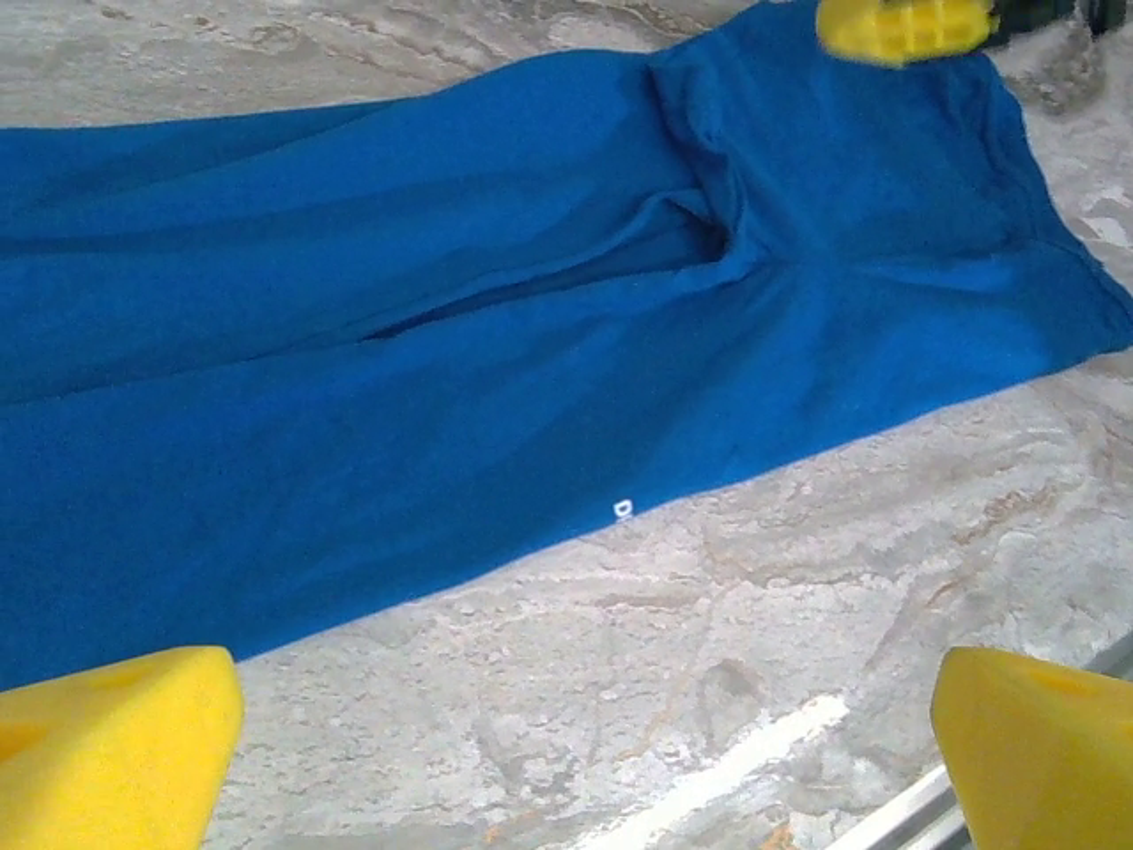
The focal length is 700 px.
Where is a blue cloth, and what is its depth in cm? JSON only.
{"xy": [340, 358], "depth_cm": 28.0}
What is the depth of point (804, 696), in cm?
30.1
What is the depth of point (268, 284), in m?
0.281
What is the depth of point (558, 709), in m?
0.272
